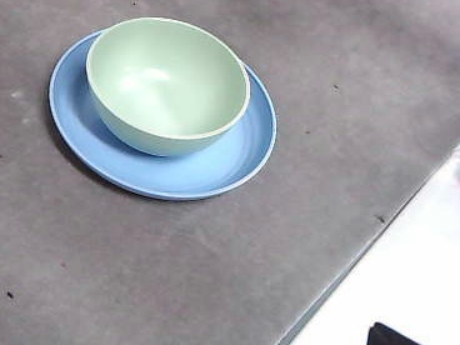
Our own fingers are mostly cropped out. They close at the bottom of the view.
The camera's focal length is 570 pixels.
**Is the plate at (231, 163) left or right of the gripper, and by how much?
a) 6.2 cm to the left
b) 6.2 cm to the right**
b)

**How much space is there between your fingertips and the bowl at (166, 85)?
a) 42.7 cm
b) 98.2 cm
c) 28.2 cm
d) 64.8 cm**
a)

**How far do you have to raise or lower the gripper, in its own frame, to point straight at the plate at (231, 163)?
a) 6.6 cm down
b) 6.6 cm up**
a)

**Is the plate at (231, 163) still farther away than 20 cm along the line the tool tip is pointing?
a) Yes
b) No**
a)

